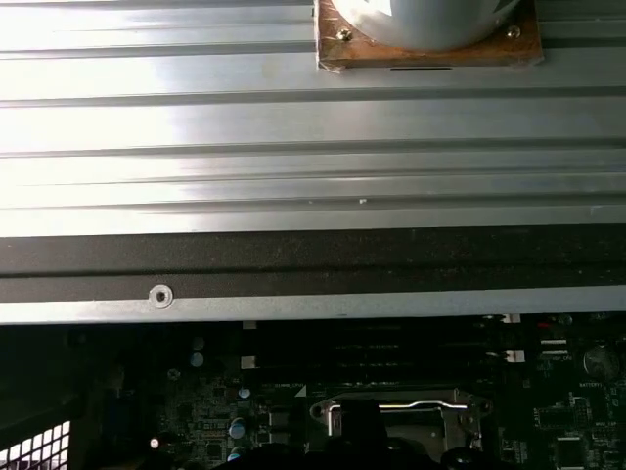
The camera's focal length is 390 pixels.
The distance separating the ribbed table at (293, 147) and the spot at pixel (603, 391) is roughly 23.8 centimetres.
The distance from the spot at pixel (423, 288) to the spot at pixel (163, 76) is 26.6 centimetres.
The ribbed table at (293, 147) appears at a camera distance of 26.5 centimetres.
